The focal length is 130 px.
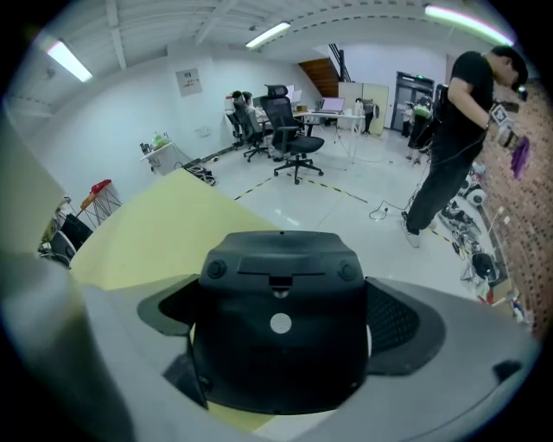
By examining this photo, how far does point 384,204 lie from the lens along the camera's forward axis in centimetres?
116.9

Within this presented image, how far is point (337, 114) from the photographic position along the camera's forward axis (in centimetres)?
131.4

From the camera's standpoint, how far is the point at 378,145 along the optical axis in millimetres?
2558

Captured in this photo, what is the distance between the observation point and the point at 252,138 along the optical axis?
214.4 cm

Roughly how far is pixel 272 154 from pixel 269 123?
0.642 metres

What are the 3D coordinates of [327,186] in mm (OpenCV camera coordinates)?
(600, -371, 1487)

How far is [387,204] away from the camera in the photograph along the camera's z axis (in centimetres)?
116.0

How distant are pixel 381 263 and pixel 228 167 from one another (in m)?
2.704

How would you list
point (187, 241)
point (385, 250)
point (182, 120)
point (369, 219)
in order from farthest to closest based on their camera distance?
point (182, 120) → point (369, 219) → point (385, 250) → point (187, 241)

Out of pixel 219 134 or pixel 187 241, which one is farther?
pixel 219 134

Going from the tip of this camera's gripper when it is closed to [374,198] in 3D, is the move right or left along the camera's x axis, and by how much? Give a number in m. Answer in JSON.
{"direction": "right", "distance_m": 1.094}

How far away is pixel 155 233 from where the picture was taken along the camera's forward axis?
0.210 m

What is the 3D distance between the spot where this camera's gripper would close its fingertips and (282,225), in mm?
1056

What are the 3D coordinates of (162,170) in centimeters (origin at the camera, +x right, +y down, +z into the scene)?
(-248.4, -103.3, 221.9)

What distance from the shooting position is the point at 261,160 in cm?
237.0

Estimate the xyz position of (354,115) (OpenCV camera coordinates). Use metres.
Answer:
(1.069, -1.414, 1.364)

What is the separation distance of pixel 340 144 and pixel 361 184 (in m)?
1.783

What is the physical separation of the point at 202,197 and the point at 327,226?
1.021m

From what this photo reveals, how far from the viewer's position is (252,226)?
0.197 meters

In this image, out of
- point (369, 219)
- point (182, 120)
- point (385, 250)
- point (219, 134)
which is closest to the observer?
point (385, 250)

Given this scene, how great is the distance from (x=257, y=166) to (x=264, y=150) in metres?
0.595

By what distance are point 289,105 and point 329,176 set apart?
1102mm

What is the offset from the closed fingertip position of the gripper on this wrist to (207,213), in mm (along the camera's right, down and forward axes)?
(-125, -61, 126)

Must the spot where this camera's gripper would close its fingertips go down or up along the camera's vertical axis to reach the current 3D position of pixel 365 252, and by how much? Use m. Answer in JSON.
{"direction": "down", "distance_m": 0.211}

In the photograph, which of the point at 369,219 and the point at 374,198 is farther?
the point at 374,198

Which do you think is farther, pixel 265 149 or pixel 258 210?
pixel 265 149

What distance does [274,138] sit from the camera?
57.52 inches
